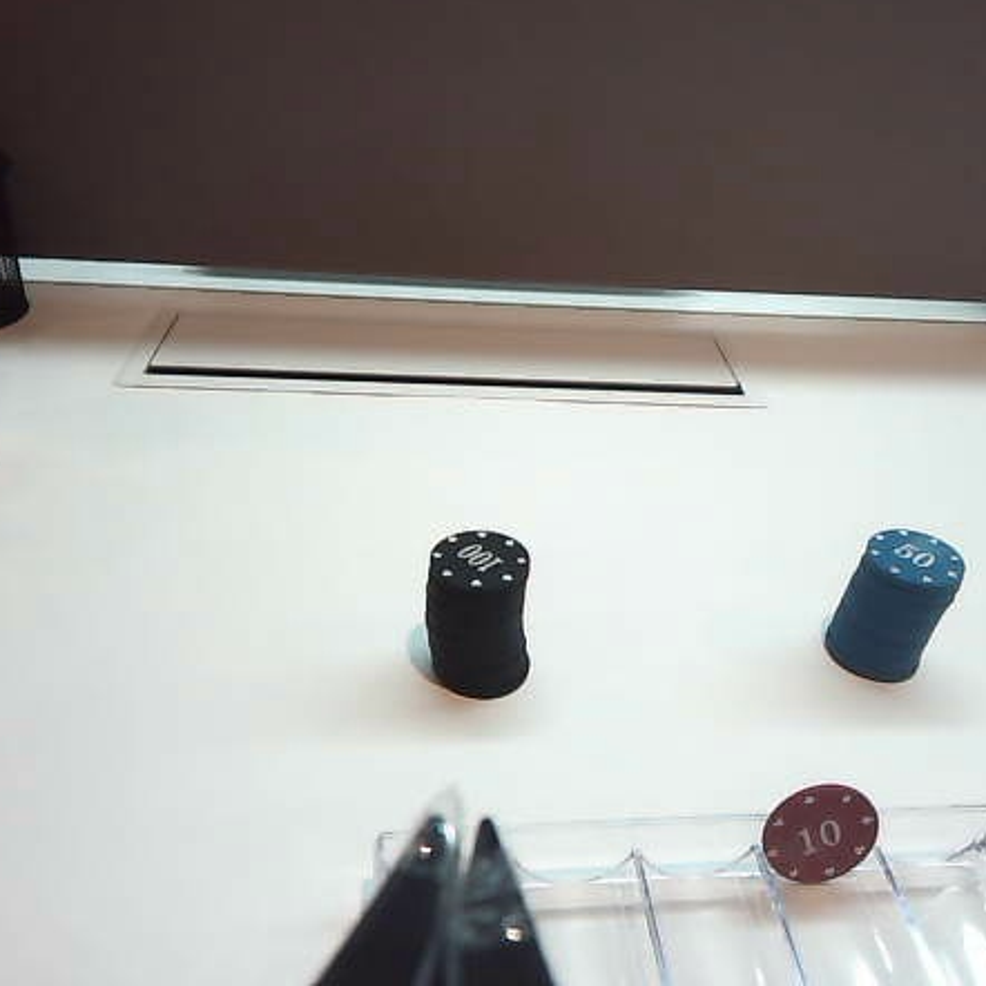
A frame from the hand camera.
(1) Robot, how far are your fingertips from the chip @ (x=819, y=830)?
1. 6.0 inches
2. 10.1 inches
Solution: 2. 10.1 inches
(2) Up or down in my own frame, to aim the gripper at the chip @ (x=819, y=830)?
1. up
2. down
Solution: 2. down
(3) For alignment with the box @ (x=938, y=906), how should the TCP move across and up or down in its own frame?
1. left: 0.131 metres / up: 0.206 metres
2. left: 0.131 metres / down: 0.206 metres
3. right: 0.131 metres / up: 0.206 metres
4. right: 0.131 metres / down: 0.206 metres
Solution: 4. right: 0.131 metres / down: 0.206 metres
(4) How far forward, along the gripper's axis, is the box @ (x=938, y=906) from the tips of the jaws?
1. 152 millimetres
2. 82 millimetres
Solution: 1. 152 millimetres
